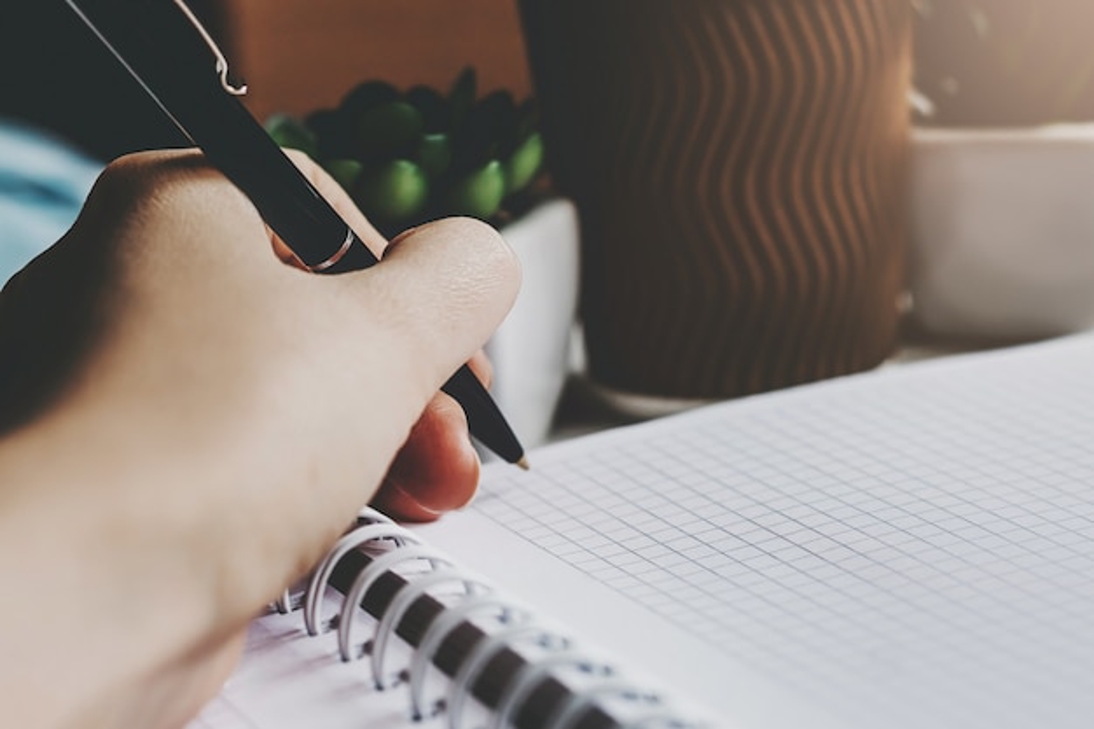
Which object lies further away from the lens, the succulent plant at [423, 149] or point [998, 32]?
point [998, 32]
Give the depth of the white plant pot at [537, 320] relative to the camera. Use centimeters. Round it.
52 cm
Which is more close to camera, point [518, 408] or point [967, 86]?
point [518, 408]
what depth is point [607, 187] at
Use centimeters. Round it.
54 cm
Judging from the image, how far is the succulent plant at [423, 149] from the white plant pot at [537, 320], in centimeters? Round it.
6 cm
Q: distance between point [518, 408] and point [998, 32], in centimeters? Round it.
20 cm
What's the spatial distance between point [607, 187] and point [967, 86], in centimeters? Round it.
14 cm
